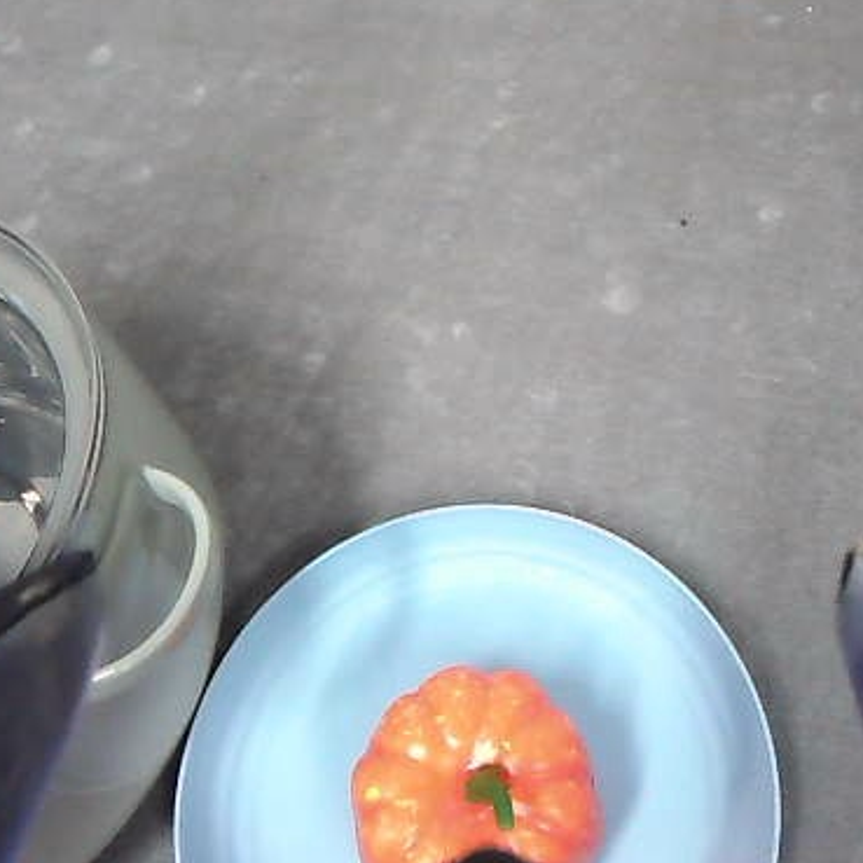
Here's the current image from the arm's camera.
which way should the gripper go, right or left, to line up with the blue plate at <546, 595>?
right

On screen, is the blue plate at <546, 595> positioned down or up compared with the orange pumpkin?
up

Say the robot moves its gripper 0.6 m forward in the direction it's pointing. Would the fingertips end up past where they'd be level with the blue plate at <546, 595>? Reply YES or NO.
YES

